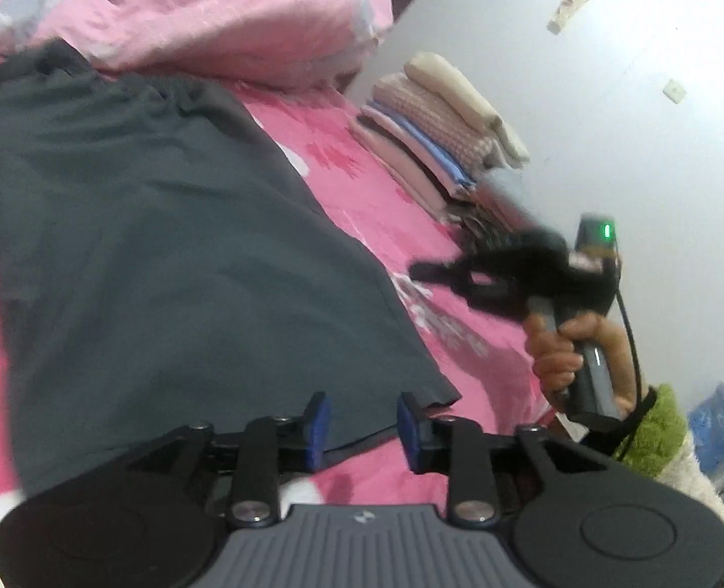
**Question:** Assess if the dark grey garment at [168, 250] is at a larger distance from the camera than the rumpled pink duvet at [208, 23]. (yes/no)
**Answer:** no

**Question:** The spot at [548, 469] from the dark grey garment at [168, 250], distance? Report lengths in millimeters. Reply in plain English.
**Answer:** The actual distance between the spot at [548, 469] and the dark grey garment at [168, 250] is close to 224 mm.

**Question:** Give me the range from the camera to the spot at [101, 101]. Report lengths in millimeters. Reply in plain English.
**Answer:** The distance between the lens and the spot at [101, 101] is 256 mm.

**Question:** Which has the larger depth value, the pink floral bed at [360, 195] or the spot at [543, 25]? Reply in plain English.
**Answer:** Between the pink floral bed at [360, 195] and the spot at [543, 25], the more distant from the lens is the spot at [543, 25].

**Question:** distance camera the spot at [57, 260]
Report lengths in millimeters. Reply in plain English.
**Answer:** The depth of the spot at [57, 260] is 145 mm.

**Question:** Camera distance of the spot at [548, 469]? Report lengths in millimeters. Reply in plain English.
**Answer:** The distance between the lens and the spot at [548, 469] is 67 mm.

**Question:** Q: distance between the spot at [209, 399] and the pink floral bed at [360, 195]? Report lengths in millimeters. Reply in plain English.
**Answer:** In the real scene, the spot at [209, 399] and the pink floral bed at [360, 195] are separated by 399 mm, point to point.

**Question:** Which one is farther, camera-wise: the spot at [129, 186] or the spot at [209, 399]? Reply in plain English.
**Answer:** Out of the spot at [129, 186] and the spot at [209, 399], the one further from the camera is the spot at [129, 186].

